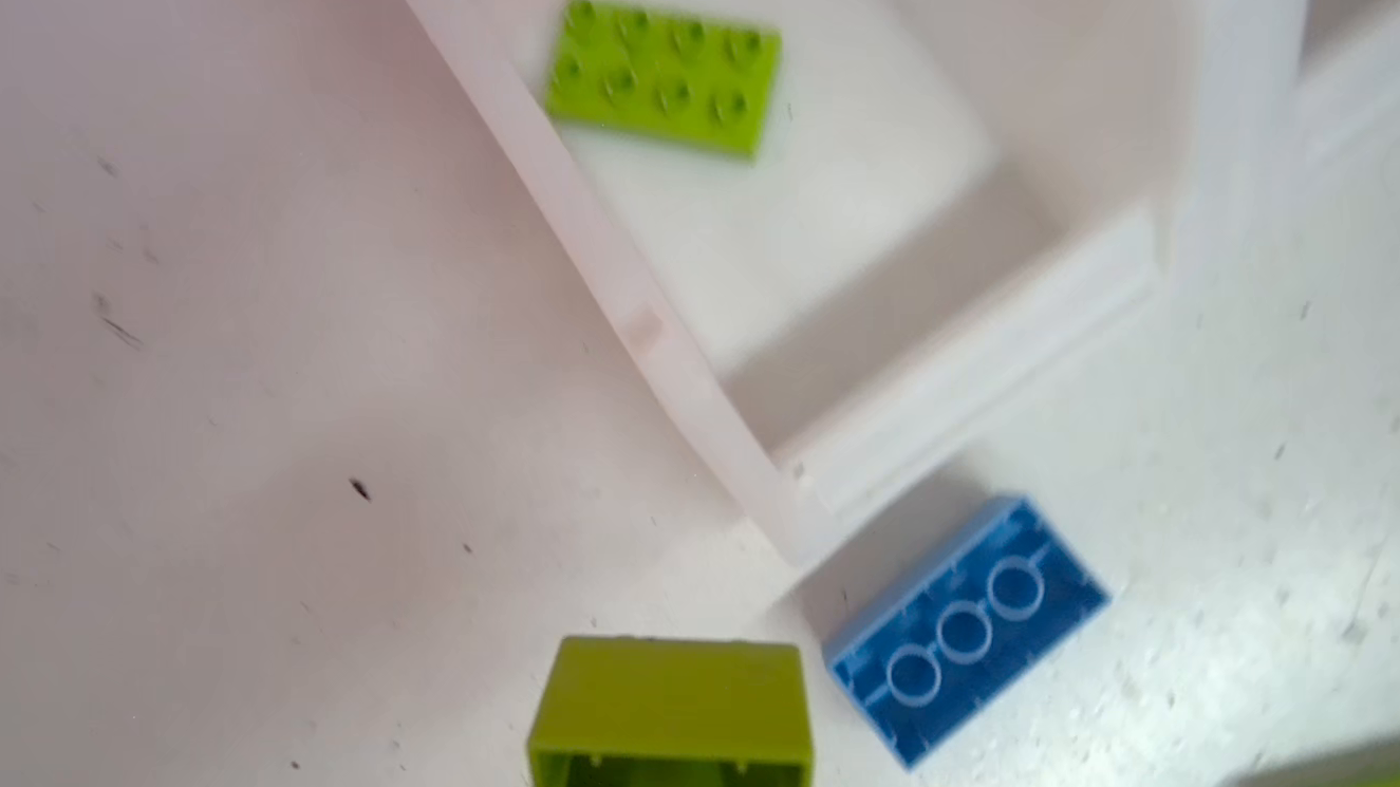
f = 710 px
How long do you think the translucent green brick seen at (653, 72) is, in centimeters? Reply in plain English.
The physical length of the translucent green brick seen at (653, 72) comes to roughly 6.3 centimeters.
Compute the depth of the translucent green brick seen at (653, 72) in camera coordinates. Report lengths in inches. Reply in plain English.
The z-distance from the camera to the translucent green brick seen at (653, 72) is 7.9 inches.
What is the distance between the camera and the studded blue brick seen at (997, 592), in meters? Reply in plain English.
The depth of the studded blue brick seen at (997, 592) is 0.180 meters.
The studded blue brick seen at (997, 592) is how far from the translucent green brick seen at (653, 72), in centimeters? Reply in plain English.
The estimated distance from the studded blue brick seen at (997, 592) to the translucent green brick seen at (653, 72) is 16.0 centimeters.
